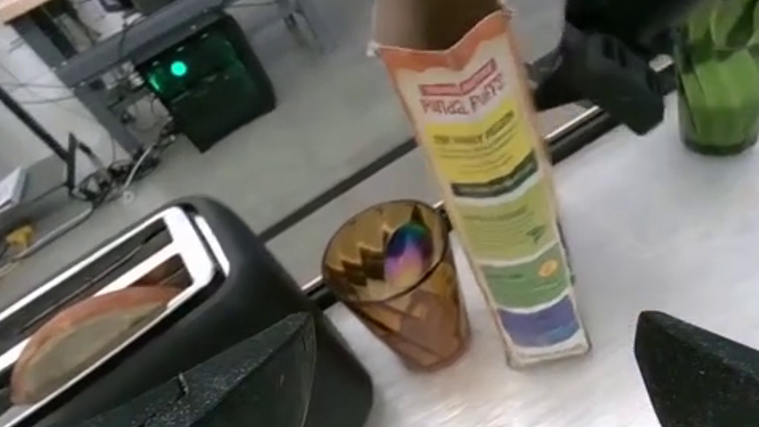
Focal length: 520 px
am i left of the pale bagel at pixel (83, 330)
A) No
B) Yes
A
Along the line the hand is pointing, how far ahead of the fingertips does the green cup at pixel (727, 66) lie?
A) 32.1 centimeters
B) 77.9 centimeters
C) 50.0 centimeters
A
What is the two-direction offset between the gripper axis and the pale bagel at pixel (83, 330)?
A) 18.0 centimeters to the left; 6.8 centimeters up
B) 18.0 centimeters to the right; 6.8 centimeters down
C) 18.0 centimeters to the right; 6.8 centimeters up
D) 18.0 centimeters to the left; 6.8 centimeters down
D
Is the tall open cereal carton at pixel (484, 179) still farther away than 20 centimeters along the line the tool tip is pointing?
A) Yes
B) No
B
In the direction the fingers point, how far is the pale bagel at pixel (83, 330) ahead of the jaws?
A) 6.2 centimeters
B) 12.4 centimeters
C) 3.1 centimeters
B
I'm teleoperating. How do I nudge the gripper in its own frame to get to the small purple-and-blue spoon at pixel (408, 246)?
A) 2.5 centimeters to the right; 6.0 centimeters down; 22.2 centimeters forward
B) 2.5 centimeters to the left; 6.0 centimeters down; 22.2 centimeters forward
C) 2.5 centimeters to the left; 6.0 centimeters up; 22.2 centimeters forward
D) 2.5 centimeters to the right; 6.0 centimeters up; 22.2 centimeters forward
B
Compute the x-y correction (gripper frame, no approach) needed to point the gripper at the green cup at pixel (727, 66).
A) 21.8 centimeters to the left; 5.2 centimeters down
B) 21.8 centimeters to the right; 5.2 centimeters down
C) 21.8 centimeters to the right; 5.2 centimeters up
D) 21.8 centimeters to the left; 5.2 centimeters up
C
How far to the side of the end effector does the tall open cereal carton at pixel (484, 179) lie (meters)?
0.016 meters to the right
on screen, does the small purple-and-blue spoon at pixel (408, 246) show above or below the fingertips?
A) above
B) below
A
